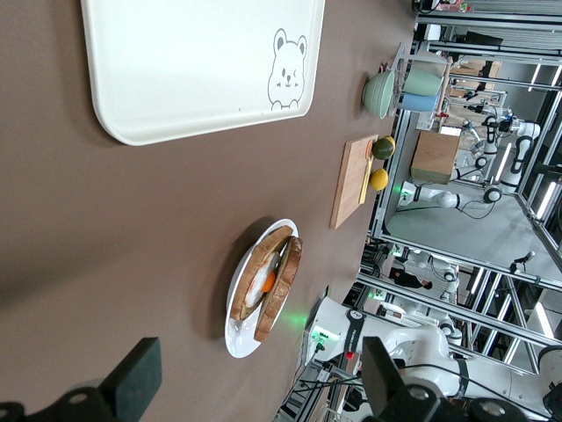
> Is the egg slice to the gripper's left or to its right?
Left.
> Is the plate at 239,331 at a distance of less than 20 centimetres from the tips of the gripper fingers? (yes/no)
No.
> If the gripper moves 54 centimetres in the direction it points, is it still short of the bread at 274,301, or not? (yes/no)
No.
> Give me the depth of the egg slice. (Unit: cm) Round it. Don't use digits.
Forty-eight centimetres.
